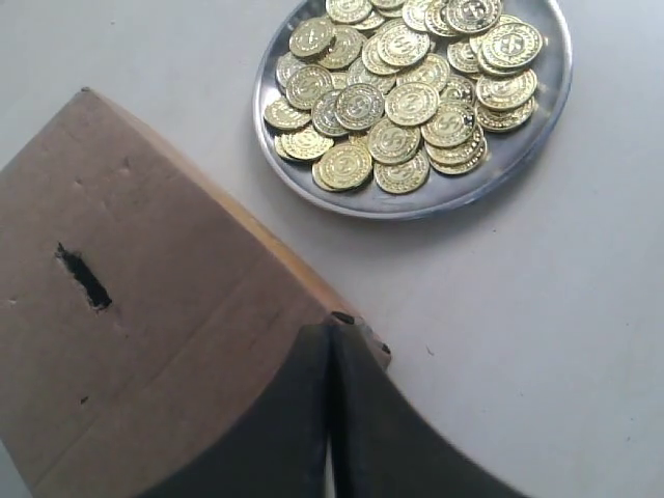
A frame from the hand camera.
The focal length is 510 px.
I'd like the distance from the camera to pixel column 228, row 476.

approximately 0.061 meters

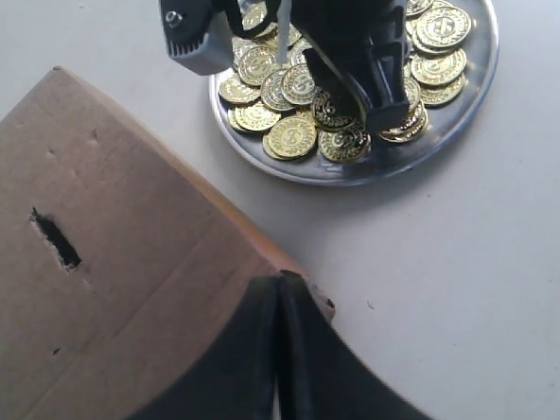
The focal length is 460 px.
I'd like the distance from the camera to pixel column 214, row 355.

approximately 0.080 meters

